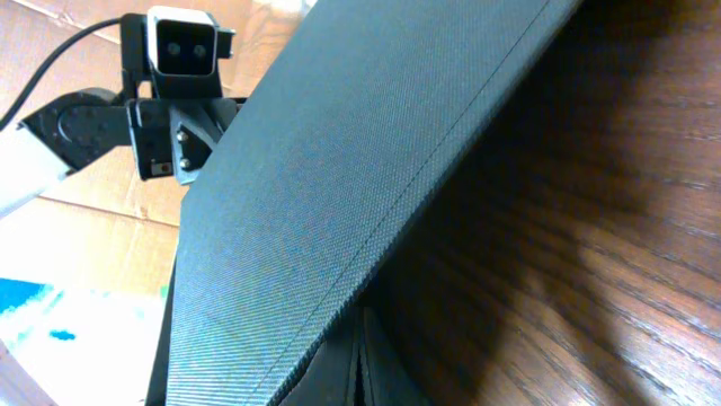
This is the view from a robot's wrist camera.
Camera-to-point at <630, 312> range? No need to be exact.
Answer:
80 millimetres
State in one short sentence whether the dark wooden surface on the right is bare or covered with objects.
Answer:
The visible part of the wooden surface is bare, apart from shadows falling on it.
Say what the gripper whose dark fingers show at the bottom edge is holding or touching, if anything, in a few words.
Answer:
A dark grey-green fabric-textured item
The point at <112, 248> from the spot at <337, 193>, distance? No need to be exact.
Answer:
1074 millimetres
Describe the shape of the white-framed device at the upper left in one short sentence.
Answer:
It is boxy and roughly rectangular with rounded corners.
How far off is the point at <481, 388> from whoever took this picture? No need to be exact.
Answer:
111 millimetres
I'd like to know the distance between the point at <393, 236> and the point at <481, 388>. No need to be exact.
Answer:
71 millimetres
